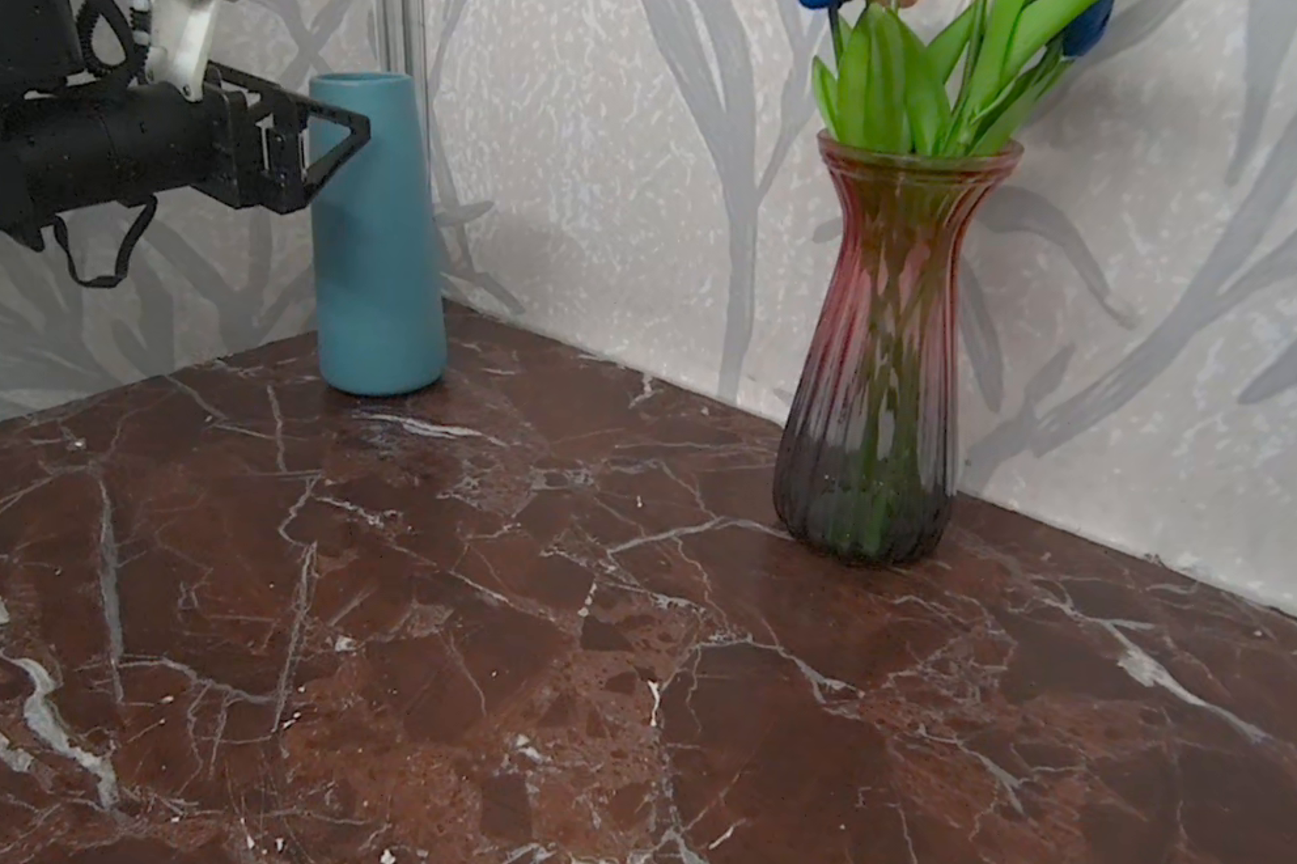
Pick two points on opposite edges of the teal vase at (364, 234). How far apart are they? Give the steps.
True size ≈ 8.7 cm
Endpoints: (313, 237), (435, 230)
Apparent size = sqrt((435 - 313)^2 + (237 - 230)^2) = 122 px
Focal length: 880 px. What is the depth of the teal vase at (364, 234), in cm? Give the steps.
Depth = focal length * true size / apparent size = 880 * 8.7 / 122 = 62.8 cm
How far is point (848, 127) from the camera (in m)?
0.438
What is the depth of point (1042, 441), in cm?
58.5
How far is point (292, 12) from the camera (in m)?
0.797
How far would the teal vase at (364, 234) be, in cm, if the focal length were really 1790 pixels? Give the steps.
Depth = focal length * true size / apparent size = 1790 * 8.7 / 122 = 127.6 cm
